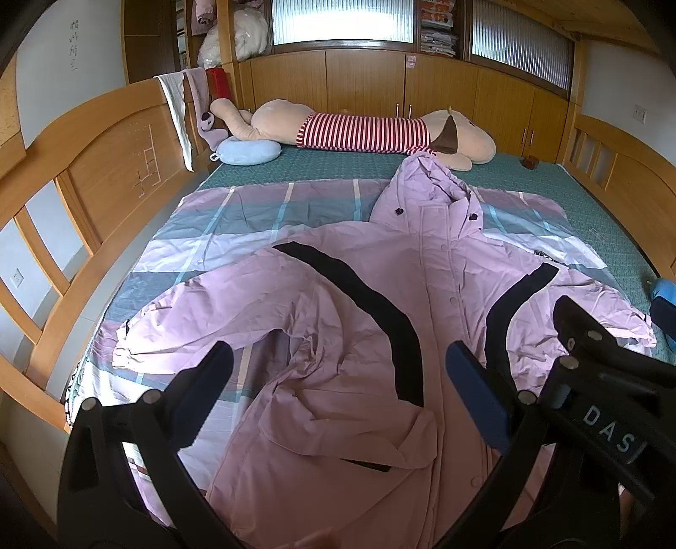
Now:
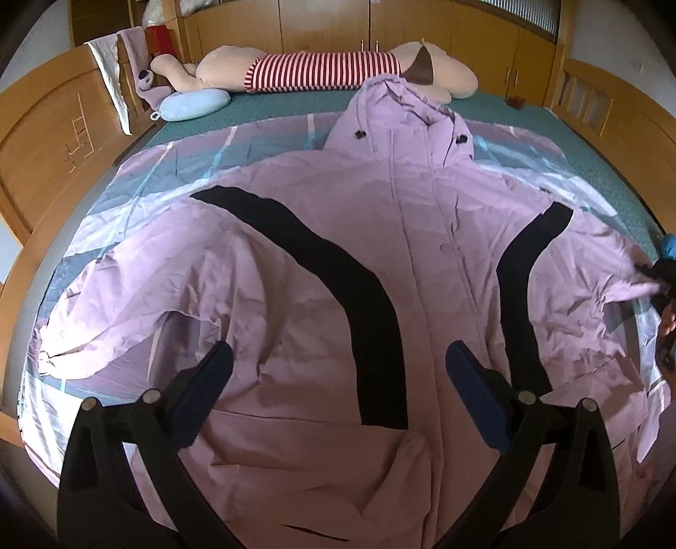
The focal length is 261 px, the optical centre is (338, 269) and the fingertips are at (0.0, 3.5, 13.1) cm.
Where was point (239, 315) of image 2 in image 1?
[325, 335]
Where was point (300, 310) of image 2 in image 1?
[360, 335]
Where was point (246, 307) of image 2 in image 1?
[329, 330]
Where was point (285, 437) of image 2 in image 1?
[355, 403]
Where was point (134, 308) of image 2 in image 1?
[242, 324]
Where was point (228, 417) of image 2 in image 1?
[320, 393]
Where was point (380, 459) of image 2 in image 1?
[408, 419]
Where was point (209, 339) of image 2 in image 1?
[301, 349]
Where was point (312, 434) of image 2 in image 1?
[370, 402]
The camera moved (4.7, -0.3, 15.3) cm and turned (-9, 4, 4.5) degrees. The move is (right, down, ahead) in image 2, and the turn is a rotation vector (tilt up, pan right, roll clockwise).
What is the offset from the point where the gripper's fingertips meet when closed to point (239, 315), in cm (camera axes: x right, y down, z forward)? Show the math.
Same point in image 1: (325, 335)
Lens distortion: too large to triangulate
Depth ≈ 21.4 cm
Right of the camera ≈ -8.7 cm
Down from the camera ≈ 4.0 cm
Offset = (right, down, depth) − fingertips = (-8.7, 4.0, 21.4) − (0.0, 3.5, 13.1) = (-8.7, 0.5, 8.3) cm
If I closed now, would that point be between the fingertips? no
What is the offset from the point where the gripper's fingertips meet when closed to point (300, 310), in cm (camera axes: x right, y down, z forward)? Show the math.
Same point in image 1: (360, 335)
Lens distortion: small
Without the rotation = (360, 335) rotated by (9, -4, -4.5) degrees = (345, 291)
Shift in x = 345 − 300 = 45 px
Pixels from centre = 345 − 338 = 7 px
Depth = (focal length × move right − pixels from centre × move ahead) ÷ shift = (261 × 4.7 − 7 × 15.3) ÷ 45 = (1226.7 − 107.1) ÷ 45 = 1119.6 ÷ 45 = 24.9 cm
Right of the camera = (x − centre x) × depth ÷ focal length = (300 − 338) × 24.9 ÷ 261 = -3.6 cm
Down from the camera = (y − centre y) × depth ÷ focal length = (310 − 269) × 24.9 ÷ 261 = 3.9 cm
Offset = (right, down, depth) − fingertips = (-3.6, 3.9, 24.9) − (0.0, 3.5, 13.1) = (-3.6, 0.4, 11.8) cm
If I closed now, would that point be between the fingertips? no
